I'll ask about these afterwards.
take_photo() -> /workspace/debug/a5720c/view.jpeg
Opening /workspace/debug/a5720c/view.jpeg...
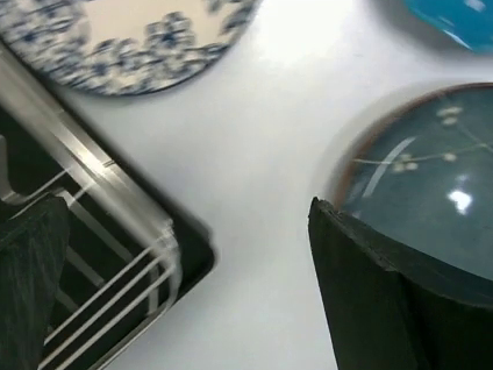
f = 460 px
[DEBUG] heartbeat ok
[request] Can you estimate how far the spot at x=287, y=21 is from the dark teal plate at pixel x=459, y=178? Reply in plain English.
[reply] The distance separating the dark teal plate at pixel x=459, y=178 and the spot at x=287, y=21 is roughly 18.0cm.
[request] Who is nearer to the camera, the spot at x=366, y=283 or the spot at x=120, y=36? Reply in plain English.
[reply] Measured from the camera, the closer of the spot at x=366, y=283 and the spot at x=120, y=36 is the spot at x=366, y=283.
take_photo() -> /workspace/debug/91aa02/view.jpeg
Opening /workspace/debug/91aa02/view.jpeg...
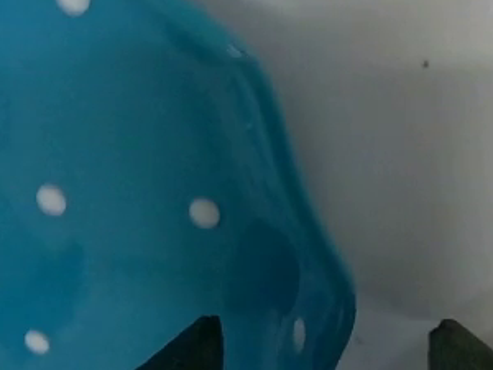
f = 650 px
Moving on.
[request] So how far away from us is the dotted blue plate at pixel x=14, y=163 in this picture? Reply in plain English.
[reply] In this image, the depth of the dotted blue plate at pixel x=14, y=163 is roughly 15.9cm.
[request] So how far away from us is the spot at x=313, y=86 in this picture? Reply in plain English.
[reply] The z-distance from the camera to the spot at x=313, y=86 is 13.6cm.
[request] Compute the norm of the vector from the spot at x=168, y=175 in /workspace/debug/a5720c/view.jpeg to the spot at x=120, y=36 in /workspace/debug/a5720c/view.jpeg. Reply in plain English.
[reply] From the spot at x=168, y=175 in /workspace/debug/a5720c/view.jpeg to the spot at x=120, y=36 in /workspace/debug/a5720c/view.jpeg it is 11.6cm.
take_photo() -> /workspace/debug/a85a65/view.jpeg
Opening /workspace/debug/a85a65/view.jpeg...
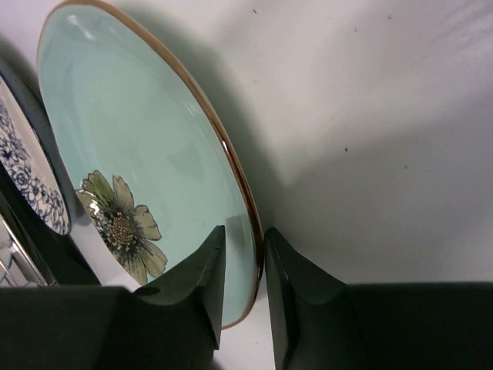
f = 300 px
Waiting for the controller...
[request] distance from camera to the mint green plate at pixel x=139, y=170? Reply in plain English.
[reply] The distance between the camera and the mint green plate at pixel x=139, y=170 comes out to 18.7cm.
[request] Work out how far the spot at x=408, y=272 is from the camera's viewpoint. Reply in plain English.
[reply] From where the picture was taken, the spot at x=408, y=272 is about 11.1cm away.
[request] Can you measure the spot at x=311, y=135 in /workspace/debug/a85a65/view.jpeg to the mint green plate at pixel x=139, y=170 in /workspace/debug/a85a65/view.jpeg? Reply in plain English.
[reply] The straight-line distance between the spot at x=311, y=135 in /workspace/debug/a85a65/view.jpeg and the mint green plate at pixel x=139, y=170 in /workspace/debug/a85a65/view.jpeg is 11.8cm.
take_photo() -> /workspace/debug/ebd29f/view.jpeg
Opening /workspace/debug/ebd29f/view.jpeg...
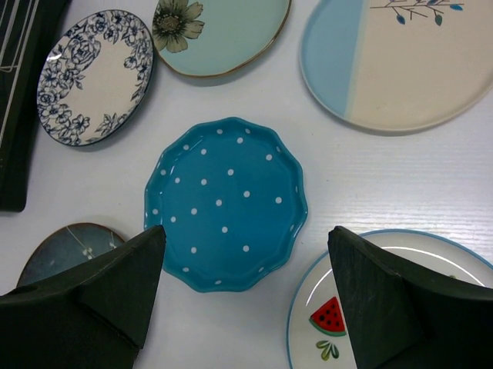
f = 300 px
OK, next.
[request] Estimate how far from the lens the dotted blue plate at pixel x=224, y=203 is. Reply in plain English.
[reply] The camera sees the dotted blue plate at pixel x=224, y=203 at a depth of 35.2cm.
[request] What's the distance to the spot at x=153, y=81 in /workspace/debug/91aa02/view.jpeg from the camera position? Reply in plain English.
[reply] Along the camera's viewing axis, the spot at x=153, y=81 in /workspace/debug/91aa02/view.jpeg is 13.9cm out.
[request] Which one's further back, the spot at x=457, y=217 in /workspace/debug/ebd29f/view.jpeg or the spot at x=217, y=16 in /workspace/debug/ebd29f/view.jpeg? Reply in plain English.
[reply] Comparing how far the spot at x=457, y=217 in /workspace/debug/ebd29f/view.jpeg and the spot at x=217, y=16 in /workspace/debug/ebd29f/view.jpeg are from the camera, the farther is the spot at x=217, y=16 in /workspace/debug/ebd29f/view.jpeg.
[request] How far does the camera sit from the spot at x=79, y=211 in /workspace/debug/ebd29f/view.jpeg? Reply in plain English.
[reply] Relative to the camera, the spot at x=79, y=211 in /workspace/debug/ebd29f/view.jpeg sits at a depth of 42.7cm.
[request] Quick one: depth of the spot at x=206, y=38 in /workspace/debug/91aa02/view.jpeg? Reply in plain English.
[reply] Relative to the camera, the spot at x=206, y=38 in /workspace/debug/91aa02/view.jpeg sits at a depth of 13.3cm.
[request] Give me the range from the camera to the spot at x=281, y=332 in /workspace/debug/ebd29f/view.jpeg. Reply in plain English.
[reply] The z-distance from the camera to the spot at x=281, y=332 in /workspace/debug/ebd29f/view.jpeg is 31.2cm.
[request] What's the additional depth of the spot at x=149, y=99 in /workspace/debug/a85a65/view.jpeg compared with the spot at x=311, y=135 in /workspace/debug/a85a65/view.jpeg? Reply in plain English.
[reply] Subtracting the depth of the spot at x=311, y=135 in /workspace/debug/a85a65/view.jpeg from that of the spot at x=149, y=99 in /workspace/debug/a85a65/view.jpeg gives 3.6cm.
